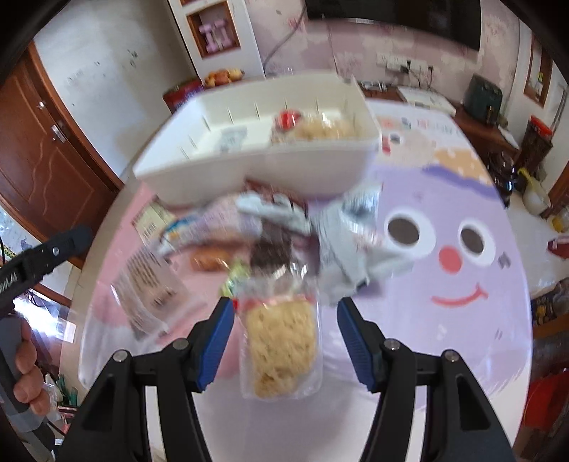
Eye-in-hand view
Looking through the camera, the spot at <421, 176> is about 25.0 centimetres away.
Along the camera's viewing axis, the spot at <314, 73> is 29.2 centimetres out.
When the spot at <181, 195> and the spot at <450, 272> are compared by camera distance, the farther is the spot at <181, 195>.
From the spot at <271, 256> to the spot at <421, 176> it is 23.4 centimetres.
